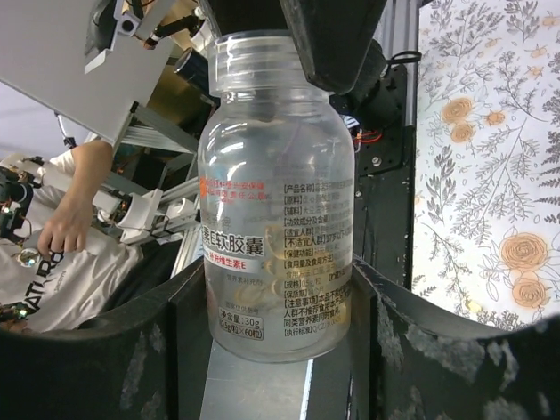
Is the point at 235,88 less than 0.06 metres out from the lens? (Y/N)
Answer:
N
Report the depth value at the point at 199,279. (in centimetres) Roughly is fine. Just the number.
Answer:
11
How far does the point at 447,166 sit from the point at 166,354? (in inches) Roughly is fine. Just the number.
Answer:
17
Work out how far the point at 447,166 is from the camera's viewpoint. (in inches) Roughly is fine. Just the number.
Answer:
17
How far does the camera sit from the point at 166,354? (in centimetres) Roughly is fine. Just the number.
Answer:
8
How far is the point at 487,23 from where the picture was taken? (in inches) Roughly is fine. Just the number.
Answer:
19
